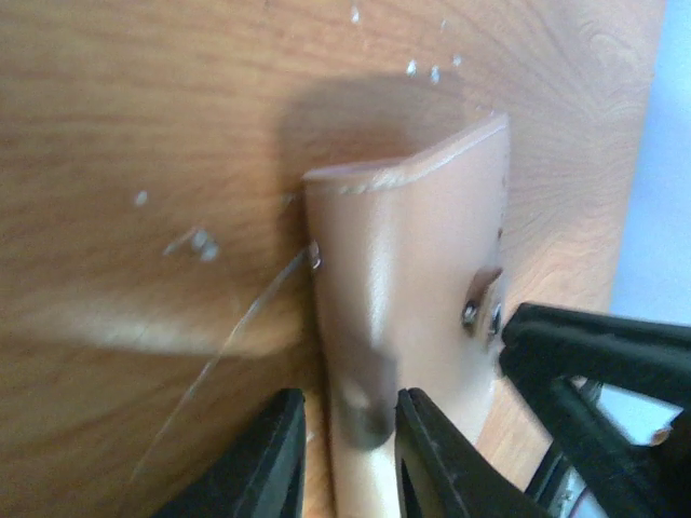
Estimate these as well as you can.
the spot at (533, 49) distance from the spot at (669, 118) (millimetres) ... 435
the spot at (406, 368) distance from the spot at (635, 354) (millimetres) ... 54
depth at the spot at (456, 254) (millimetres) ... 105
